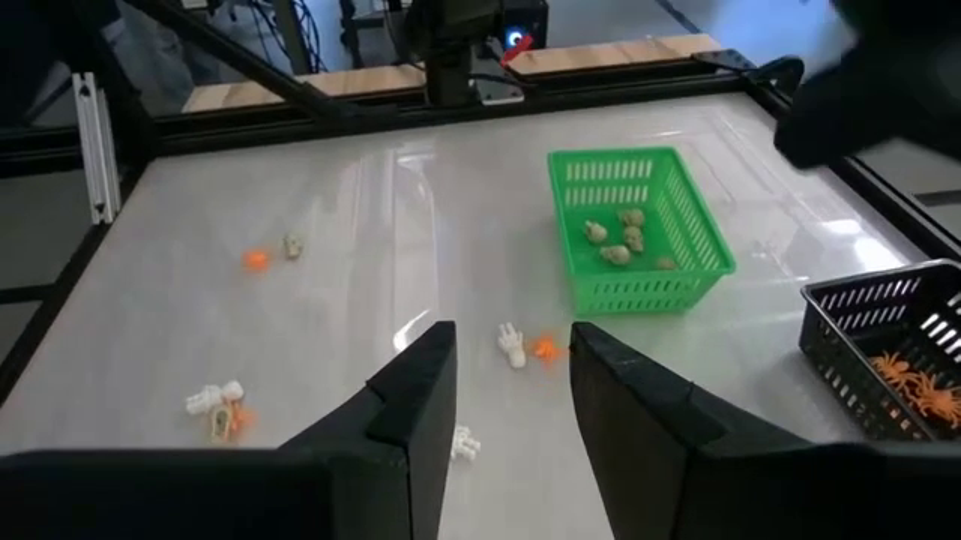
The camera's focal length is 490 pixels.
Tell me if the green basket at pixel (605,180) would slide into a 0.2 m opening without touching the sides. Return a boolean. true
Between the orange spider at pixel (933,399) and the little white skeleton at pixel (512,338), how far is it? around 0.263 m
